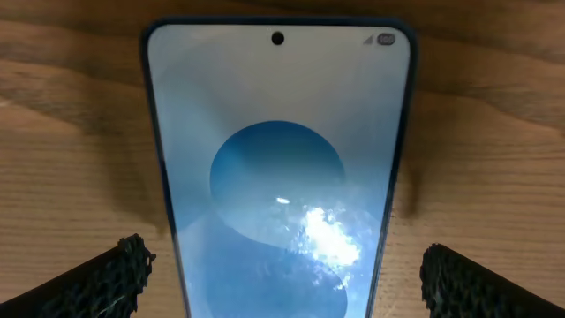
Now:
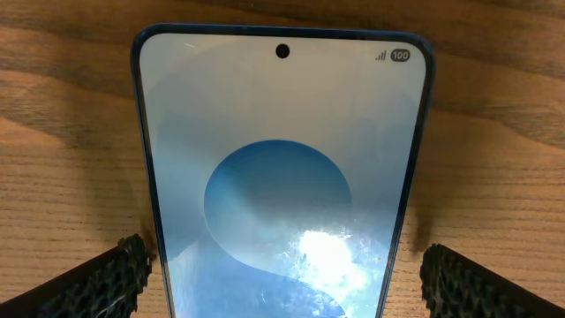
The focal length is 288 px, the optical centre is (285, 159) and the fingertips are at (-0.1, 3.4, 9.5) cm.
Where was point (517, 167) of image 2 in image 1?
[501, 143]
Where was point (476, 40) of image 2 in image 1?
[457, 23]
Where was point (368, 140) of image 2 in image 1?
[359, 120]
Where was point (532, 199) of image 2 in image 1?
[517, 173]
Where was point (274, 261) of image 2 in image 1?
[275, 235]
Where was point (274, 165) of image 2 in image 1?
[274, 144]
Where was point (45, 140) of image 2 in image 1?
[63, 128]
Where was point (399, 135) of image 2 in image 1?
[386, 116]
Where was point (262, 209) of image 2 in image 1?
[263, 186]
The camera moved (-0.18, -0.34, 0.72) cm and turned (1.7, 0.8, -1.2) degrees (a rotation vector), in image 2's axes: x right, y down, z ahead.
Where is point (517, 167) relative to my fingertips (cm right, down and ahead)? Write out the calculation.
Same point in image 1: (501, 143)
Lens distortion: small
With the camera's turn undone = (501, 143) rotated by (-1.7, -0.8, 1.2) degrees = (495, 156)
Disparity in x = 495 - 517 = -22 px
Pixels from centre = 495 - 285 = 210 px
Depth = (focal length · move right - pixels from centre · move ahead) / disparity = (288 · (-0.18) - 210 · 0.72) / (-22) = (-51.84 - 151.2) / (-22) = -203.04 / (-22) = 9.2 cm
Right of the camera ≈ 7.6 cm
Down from the camera ≈ 0.3 cm
Offset = (right, down, depth) - fingertips = (7.6, 0.3, 9.2) - (-0.1, 3.4, 9.5) = (7.7, -3.1, -0.3) cm
Between the fingers? no
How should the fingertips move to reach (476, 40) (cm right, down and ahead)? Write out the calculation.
Same point in image 1: (457, 23)
Lens distortion: small
With the camera's turn undone = (457, 23) rotated by (-1.7, -0.8, 1.2) degrees = (452, 38)
Disparity in x = 452 - 476 = -24 px
Pixels from centre = 452 - 285 = 167 px
Depth = (focal length · move right - pixels from centre · move ahead) / disparity = (288 · (-0.18) - 167 · 0.72) / (-24) = (-51.84 - 120.24) / (-24) = -172.08 / (-24) = 7.2 cm
Right of the camera = (x - centre x) · depth / focal length = (476 - 285) · 7.2 / 288 = 4.8 cm
Down from the camera = (y - centre y) · depth / focal length = (40 - 159) · 7.2 / 288 = -3.0 cm
Offset = (right, down, depth) - fingertips = (4.8, -3.0, 7.2) - (-0.1, 3.4, 9.5) = (4.9, -6.4, -2.3) cm
Between the fingers? no
